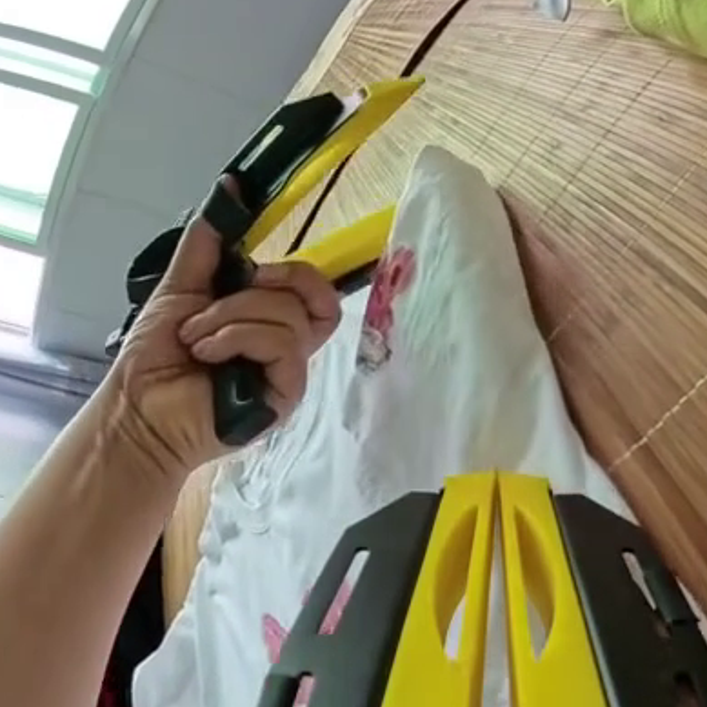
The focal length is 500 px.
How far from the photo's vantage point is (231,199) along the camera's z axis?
24.8 cm

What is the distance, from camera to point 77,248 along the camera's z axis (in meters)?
1.92

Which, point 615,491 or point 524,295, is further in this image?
point 524,295

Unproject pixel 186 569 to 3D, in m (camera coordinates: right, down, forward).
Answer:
(-0.241, 0.274, 0.645)

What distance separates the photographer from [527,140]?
27.5 cm

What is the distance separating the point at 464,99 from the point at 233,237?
0.745 feet

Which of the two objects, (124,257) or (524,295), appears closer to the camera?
(524,295)

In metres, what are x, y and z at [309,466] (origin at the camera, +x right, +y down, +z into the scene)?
(-0.032, 0.077, 0.356)

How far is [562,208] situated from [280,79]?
188.6 cm

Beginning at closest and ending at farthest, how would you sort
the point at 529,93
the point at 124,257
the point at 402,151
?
the point at 529,93
the point at 402,151
the point at 124,257

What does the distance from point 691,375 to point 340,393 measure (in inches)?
9.58

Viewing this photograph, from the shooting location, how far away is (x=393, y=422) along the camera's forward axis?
0.855 feet

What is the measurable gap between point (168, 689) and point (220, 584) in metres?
0.14

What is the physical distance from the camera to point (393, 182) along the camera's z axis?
1.402 feet

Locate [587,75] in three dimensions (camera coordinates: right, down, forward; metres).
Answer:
(0.115, -0.163, 0.250)

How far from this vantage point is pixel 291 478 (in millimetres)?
372

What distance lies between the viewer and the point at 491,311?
22.1 centimetres

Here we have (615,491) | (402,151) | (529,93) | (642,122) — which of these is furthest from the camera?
(402,151)

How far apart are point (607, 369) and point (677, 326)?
0.03 metres

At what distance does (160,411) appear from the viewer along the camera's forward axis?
9.25 inches

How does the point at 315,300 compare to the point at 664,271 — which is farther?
the point at 315,300

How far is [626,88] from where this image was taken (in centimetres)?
21.9

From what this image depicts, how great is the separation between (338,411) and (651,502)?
0.23 metres
